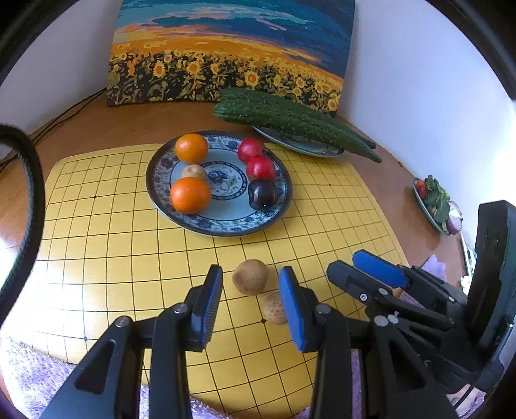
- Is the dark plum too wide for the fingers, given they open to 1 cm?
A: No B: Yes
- B
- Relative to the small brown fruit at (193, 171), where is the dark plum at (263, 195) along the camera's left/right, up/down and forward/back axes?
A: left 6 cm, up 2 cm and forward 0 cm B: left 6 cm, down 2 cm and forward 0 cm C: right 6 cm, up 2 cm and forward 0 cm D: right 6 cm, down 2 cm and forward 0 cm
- D
